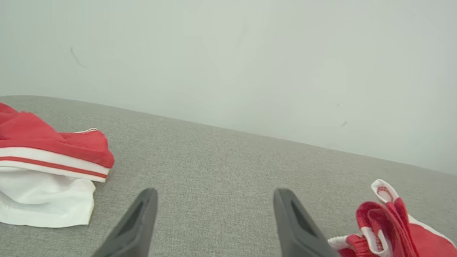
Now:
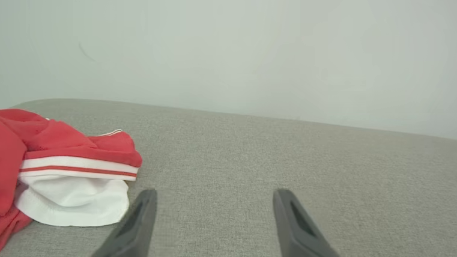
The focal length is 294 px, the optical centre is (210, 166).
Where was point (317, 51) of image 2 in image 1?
[305, 74]
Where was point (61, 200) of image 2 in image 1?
[18, 196]
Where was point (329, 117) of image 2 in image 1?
[314, 141]
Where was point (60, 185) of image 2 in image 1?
[19, 179]
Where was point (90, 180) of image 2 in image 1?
[54, 177]
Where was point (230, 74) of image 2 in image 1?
[218, 90]
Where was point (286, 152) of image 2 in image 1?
[269, 168]
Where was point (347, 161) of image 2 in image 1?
[330, 181]
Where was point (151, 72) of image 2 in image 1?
[138, 81]
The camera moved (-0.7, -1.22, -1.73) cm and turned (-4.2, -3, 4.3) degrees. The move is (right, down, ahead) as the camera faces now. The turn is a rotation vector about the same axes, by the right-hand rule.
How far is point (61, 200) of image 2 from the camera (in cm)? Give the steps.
In image 1: (18, 196)
Lens distortion: small
Corrected for the turn = (18, 196) rotated by (4.2, 3, -4.3) degrees = (42, 187)
Shift in x = 42 - 61 = -19 px
Pixels from centre = 42 - 210 = -168 px
Depth = (focal length × move right - pixels from centre × move ahead) / shift = (294 × (-0.7) - (-168) × (-1.73)) / (-19) = (-205.8 - 290.64) / (-19) = -496.44 / (-19) = 26.1 cm
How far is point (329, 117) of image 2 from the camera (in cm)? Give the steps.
In image 1: (314, 141)
Lens distortion: small
Corrected for the turn = (314, 141) rotated by (4.2, 3, -4.3) degrees = (330, 110)
Shift in y = 110 - 117 = -7 px, too small to triangulate
Estimated depth ≈ 63.7 cm
